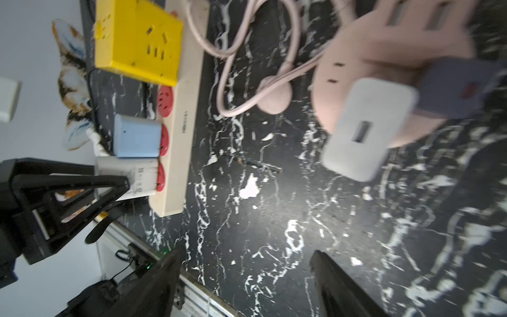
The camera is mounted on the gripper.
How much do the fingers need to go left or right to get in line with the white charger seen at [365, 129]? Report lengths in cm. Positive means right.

+6.9

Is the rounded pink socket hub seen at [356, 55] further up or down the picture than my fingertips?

up

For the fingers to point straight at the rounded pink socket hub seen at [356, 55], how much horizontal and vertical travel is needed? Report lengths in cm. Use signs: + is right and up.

+9.0, +9.5

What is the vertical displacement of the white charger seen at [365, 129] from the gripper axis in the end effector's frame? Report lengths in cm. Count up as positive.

+5.6

